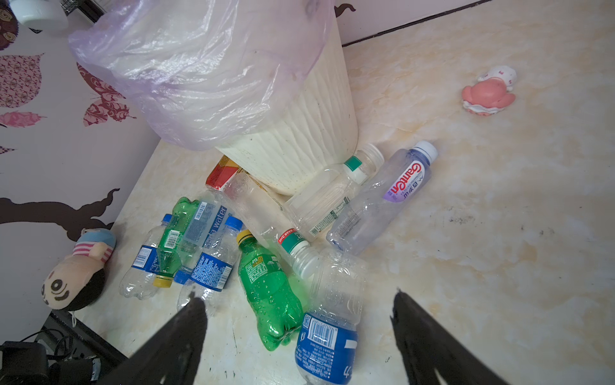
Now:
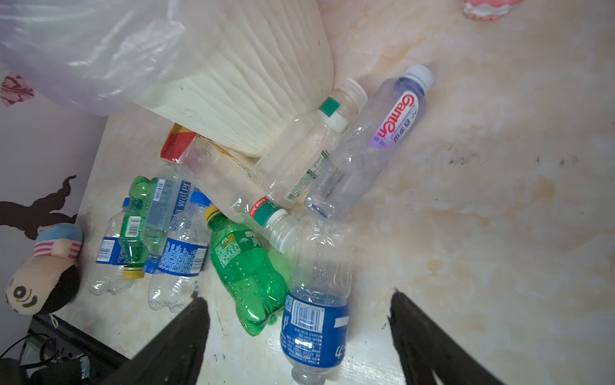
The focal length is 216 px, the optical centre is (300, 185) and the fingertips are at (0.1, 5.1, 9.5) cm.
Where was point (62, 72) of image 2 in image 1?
[186, 123]
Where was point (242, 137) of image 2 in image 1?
[281, 177]
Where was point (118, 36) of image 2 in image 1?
[229, 108]
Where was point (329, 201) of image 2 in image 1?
[347, 239]
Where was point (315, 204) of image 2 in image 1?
[335, 239]
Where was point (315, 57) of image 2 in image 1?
[345, 126]
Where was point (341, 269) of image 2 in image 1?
[354, 298]
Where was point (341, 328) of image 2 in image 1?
[350, 349]
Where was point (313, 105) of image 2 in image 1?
[339, 160]
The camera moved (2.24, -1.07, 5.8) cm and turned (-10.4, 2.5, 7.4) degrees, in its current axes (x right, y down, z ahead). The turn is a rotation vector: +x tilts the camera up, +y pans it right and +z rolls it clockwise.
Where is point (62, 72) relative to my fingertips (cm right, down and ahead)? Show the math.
In image 1: (186, 123)
Lens distortion: small
With the camera's turn undone = (186, 123) rotated by (10.4, -2.5, -7.4) degrees = (155, 93)
Disparity in x = 155 - 62 = 93 px
Pixels from centre = 155 - 300 = -145 px
Depth = (focal length * move right - pixels from centre * move ahead) / disparity = (216 * 2.24 - (-145) * 5.8) / 93 = (483.84 - (-841)) / 93 = 1324.84 / 93 = 14.2 cm
Right of the camera: about -15.7 cm
Down from the camera: about -6.9 cm
Offset = (right, down, depth) - fingertips = (-15.7, -6.9, 14.2) - (0.1, 5.1, 9.5) = (-15.8, -12.0, 4.7) cm
Is that point where the fingertips would close? no
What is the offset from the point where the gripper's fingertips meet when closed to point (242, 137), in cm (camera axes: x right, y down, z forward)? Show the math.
In image 1: (281, 177)
Lens distortion: small
With the camera's turn undone = (281, 177) rotated by (10.4, -2.5, -7.4) degrees = (267, 140)
Disparity in x = 267 - 242 = 25 px
Pixels from centre = 267 - 300 = -33 px
Depth = (focal length * move right - pixels from centre * move ahead) / disparity = (216 * 2.24 - (-33) * 5.8) / 25 = (483.84 - (-191.4)) / 25 = 675.24 / 25 = 27.0 cm
Right of the camera: about -7.2 cm
Down from the camera: about -5.6 cm
Offset = (right, down, depth) - fingertips = (-7.2, -5.6, 27.0) - (0.1, 5.1, 9.5) = (-7.3, -10.7, 17.5) cm
Is that point where the fingertips would close? no
